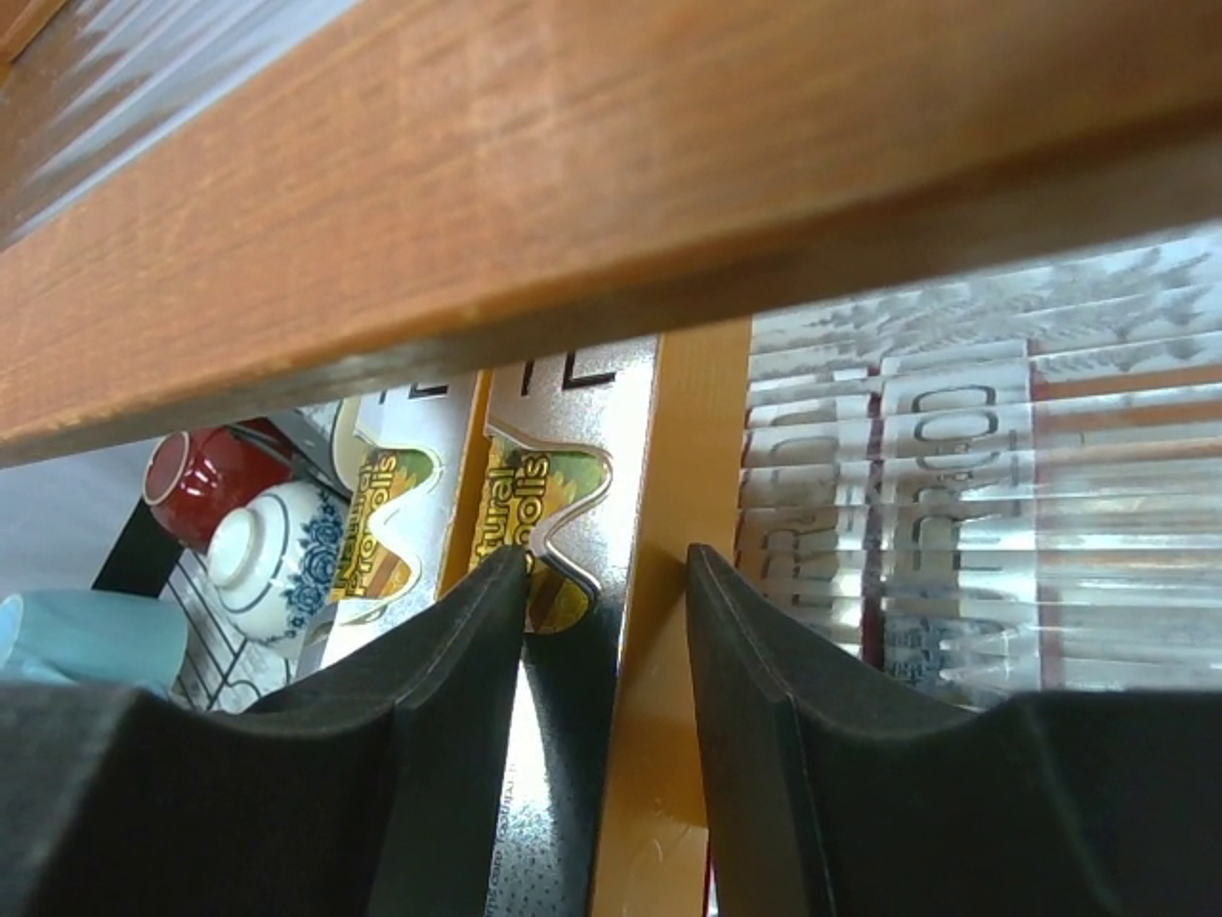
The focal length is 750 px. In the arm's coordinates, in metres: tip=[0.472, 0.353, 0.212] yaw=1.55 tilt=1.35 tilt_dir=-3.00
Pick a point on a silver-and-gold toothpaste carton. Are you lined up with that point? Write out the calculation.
Silver-and-gold toothpaste carton: pixel (573, 488)
Spot straight below the gripper: (604, 563)
Offset right in the image: about 0.000 m
Offset up in the image: about 0.012 m
Image right, in the arm's axes = (cos(yaw), sin(yaw)) = (cos(1.55), sin(1.55)) = (0.021, 1.000)
Image up, in the arm's axes = (-sin(yaw), cos(yaw)) = (-1.000, 0.021)
Move = offset right * image right + offset up * image up = 0.000 * (0.021, 1.000) + 0.012 * (-1.000, 0.021) = (-0.012, 0.000) m
Goal = tip + move = (0.472, 0.353) + (-0.012, 0.000) = (0.460, 0.353) m
Distance to move = sqrt((-0.012)^2 + 0.000^2) = 0.012 m
Lined up (within 0.02 m)? 0.012 < 0.02, so yes
